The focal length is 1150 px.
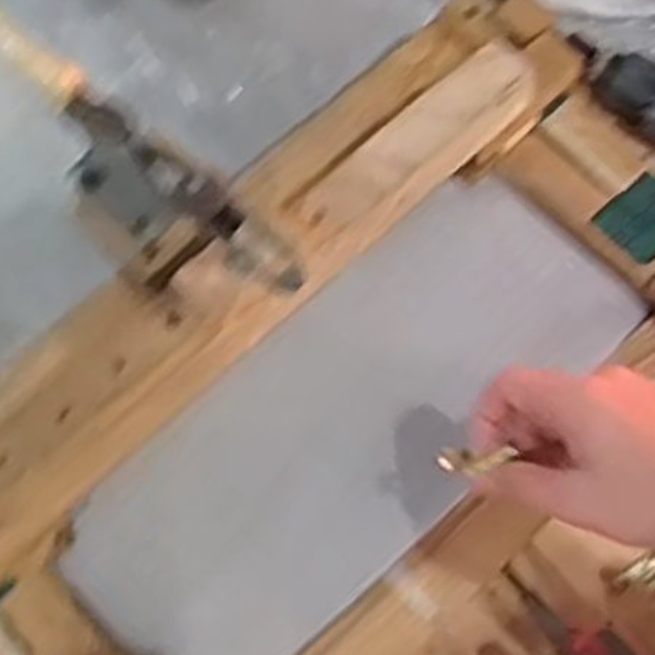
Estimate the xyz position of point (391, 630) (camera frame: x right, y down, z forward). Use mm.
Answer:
(37, 175, 653)

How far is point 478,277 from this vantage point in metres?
0.702

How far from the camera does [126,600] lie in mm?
647

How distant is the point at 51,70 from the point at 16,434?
19.1 cm

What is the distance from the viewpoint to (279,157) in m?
0.765

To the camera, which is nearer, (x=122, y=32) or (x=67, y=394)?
(x=67, y=394)

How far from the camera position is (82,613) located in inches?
26.05

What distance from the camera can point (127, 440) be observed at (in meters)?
0.607

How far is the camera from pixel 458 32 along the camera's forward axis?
0.739 meters

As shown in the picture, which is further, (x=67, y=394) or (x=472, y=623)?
(x=472, y=623)

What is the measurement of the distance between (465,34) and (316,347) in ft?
0.763

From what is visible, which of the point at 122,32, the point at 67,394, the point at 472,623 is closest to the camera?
the point at 67,394

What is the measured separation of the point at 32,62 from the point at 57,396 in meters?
0.175

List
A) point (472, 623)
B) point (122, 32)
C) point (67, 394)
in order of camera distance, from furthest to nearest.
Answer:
point (122, 32) > point (472, 623) > point (67, 394)

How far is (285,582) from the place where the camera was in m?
0.651

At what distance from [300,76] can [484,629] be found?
1.281 feet

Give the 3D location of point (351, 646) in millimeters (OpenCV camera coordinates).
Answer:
(14, 183, 650)

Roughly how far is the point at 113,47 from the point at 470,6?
0.261m

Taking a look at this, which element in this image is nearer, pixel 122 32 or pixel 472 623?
pixel 472 623

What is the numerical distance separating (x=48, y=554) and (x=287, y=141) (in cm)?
30.3

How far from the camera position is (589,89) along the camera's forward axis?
76.8 centimetres

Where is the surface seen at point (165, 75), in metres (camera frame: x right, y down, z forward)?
(-0.111, -0.174, 0.812)

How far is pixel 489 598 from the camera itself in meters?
0.690
